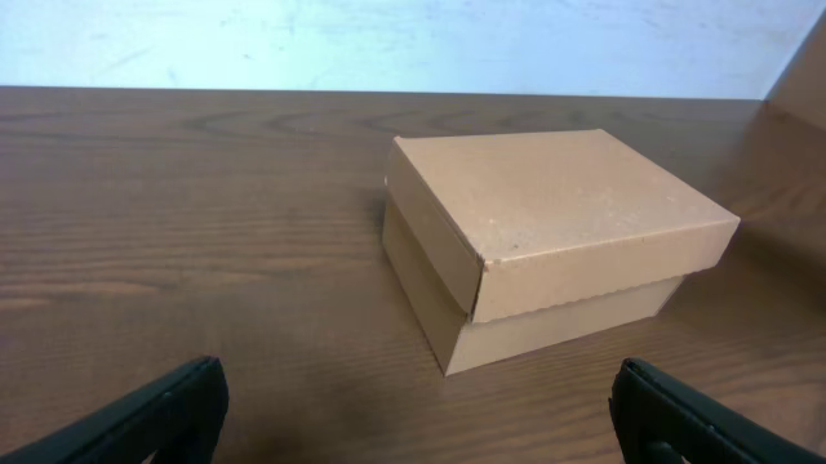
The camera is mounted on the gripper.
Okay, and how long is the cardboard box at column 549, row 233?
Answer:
21.8 cm
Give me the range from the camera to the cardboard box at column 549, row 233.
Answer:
22.6 cm
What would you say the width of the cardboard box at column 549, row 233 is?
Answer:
15.3 cm
